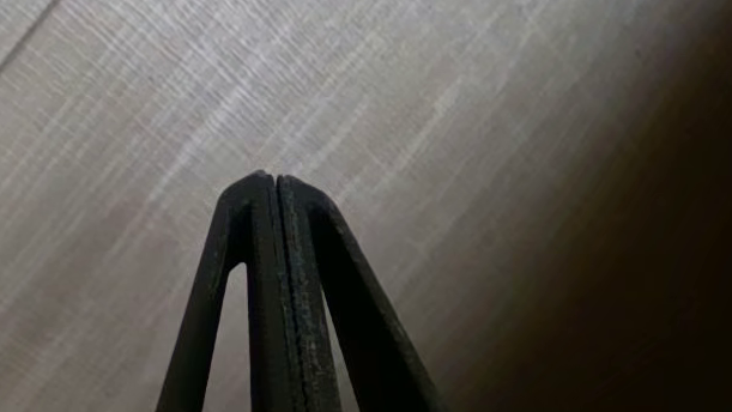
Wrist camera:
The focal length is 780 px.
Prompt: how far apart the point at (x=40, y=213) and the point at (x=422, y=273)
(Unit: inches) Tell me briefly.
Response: approx 5.1 inches

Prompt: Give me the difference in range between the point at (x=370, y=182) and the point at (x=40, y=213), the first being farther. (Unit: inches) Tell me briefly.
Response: Looks like 1.9 inches.

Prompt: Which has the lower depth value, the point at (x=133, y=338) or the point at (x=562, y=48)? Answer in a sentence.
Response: I'd say the point at (x=133, y=338).

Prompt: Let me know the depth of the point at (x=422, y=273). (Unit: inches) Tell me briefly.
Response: About 10.8 inches.

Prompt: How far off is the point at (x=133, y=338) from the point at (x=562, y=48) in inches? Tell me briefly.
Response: Straight line: 6.7 inches.

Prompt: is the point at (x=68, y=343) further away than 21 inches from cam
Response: no

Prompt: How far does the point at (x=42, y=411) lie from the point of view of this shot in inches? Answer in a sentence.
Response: Its depth is about 8.7 inches.

